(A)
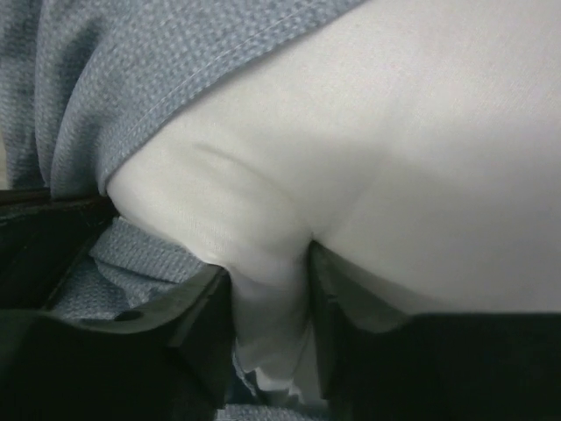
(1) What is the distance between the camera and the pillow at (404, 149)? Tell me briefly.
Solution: The depth is 9.8 cm.
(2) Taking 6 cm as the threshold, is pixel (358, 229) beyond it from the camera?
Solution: yes
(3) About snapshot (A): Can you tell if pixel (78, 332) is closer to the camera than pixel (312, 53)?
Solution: yes
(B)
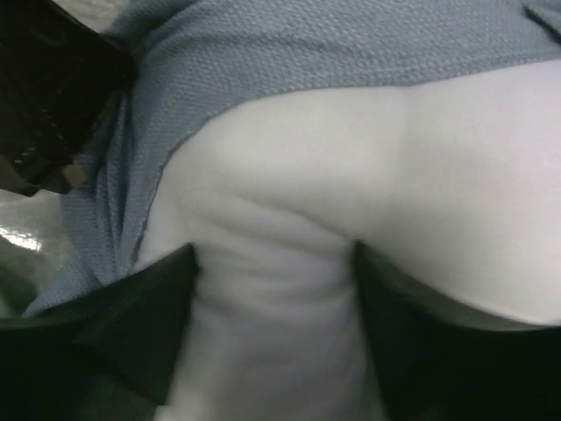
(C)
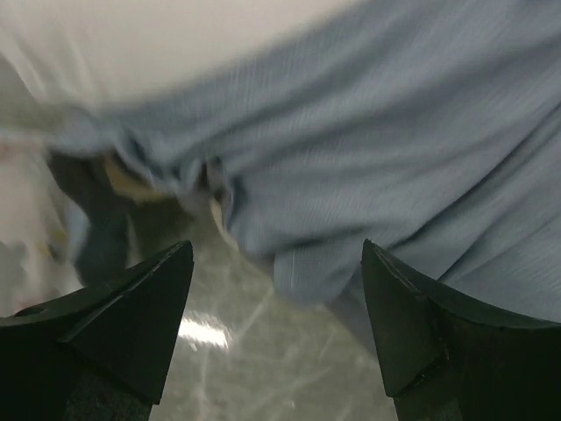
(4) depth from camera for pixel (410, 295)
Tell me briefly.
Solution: Pixel (410, 295) sits about 8.9 cm away.
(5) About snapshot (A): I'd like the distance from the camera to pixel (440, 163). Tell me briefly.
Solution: Close to 9.7 cm.
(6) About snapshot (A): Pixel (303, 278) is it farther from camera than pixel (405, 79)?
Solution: yes
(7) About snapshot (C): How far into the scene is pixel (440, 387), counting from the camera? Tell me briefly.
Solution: Somewhere near 7.3 cm.
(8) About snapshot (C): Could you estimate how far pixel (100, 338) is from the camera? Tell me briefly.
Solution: It's about 7.8 cm away.
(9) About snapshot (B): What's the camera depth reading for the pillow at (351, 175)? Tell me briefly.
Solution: It's 12.5 cm away.
